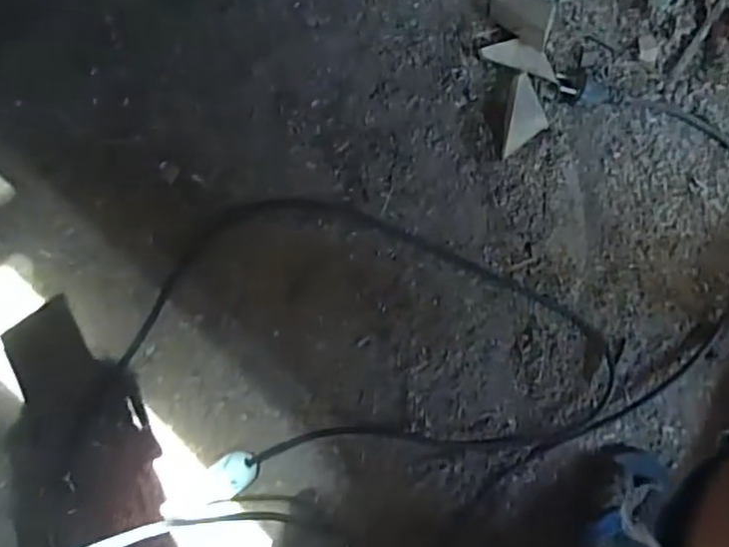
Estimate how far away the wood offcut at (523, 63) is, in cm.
54.0
